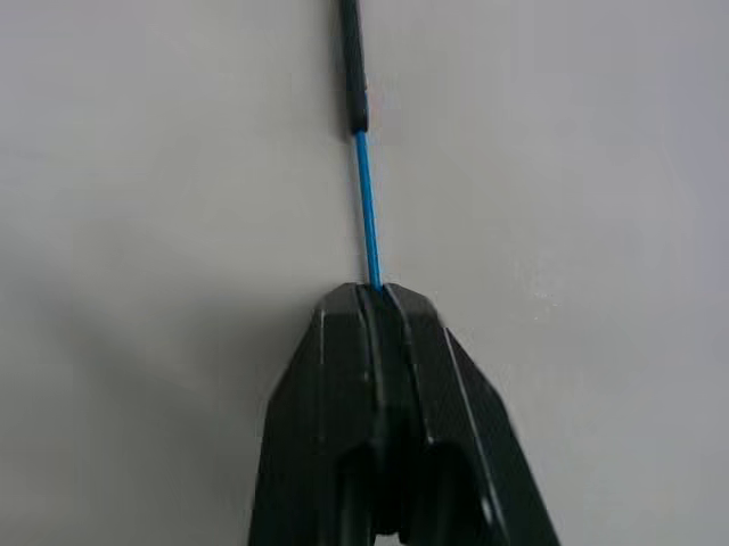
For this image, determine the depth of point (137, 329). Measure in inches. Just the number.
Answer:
3.7
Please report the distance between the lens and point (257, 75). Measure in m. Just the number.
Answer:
0.100
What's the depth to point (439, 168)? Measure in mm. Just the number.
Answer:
104
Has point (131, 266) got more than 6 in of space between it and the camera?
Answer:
no
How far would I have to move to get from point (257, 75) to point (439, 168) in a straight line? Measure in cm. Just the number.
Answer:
4.6
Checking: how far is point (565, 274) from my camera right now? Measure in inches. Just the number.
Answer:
4.3
